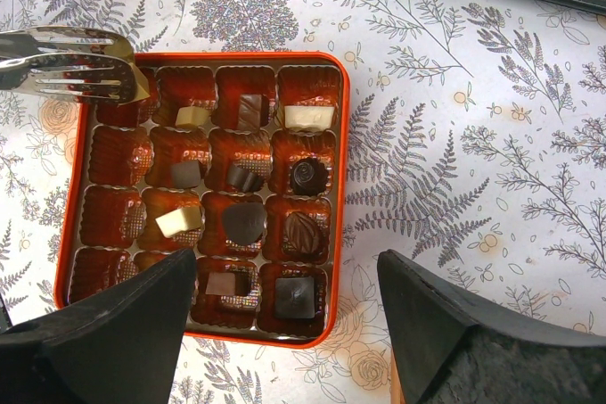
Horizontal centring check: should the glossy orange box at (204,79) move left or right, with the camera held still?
right
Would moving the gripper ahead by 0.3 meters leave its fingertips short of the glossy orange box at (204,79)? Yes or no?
no
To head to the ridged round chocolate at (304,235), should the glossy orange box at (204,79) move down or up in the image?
down
